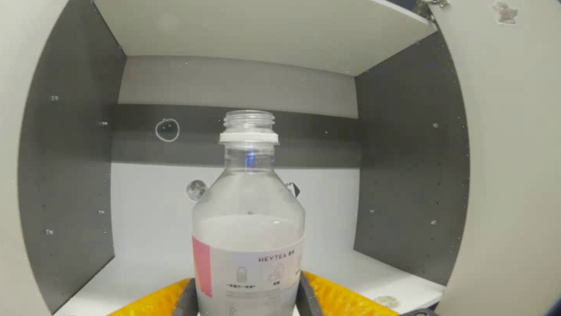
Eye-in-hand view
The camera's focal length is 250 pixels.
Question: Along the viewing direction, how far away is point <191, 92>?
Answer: Estimated at 430 mm.

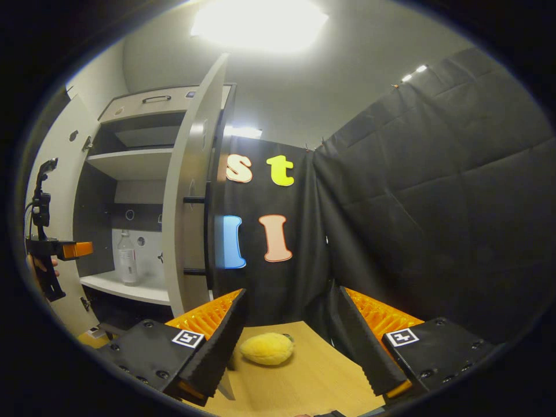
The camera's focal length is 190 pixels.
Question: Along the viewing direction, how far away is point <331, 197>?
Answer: Estimated at 1112 mm.

